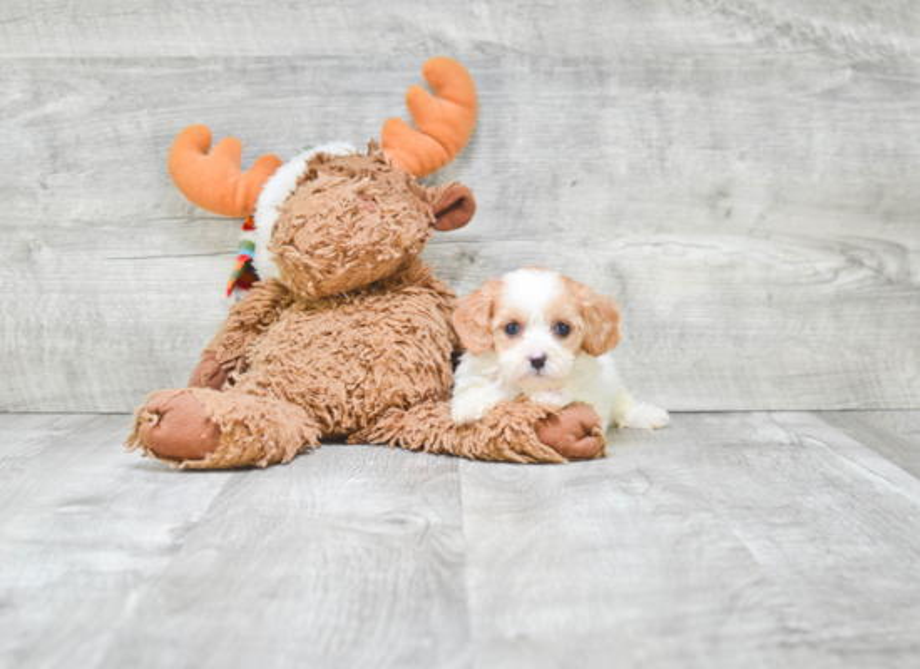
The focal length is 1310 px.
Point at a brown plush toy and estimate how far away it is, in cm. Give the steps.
Position in the image: (342, 305)
Edge pixels: (315, 445), (429, 61)
Span in the image = sqrt((429 - 315)**2 + (445 - 61)**2) = 401 px
True span ~ 35.4 cm
Depth = focal length * true span / span in the image = 1310 * 35.4 / 401 = 115.6 cm
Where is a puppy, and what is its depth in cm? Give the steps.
Position in the image: (542, 350)
Edge pixels: (454, 318), (666, 412)
Span in the image = sqrt((666 - 454)**2 + (412 - 318)**2) = 232 px
True span ~ 19.4 cm
Depth = focal length * true span / span in the image = 1310 * 19.4 / 232 = 109.5 cm
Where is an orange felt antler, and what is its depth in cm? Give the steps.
Position in the image: (434, 119)
Edge pixels: (405, 169), (462, 66)
Span in the image = sqrt((462 - 405)**2 + (169 - 66)**2) = 118 px
True span ~ 11.0 cm
Depth = focal length * true span / span in the image = 1310 * 11.0 / 118 = 122.1 cm
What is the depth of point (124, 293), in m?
1.294
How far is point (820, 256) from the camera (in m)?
1.309
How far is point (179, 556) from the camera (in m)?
0.907
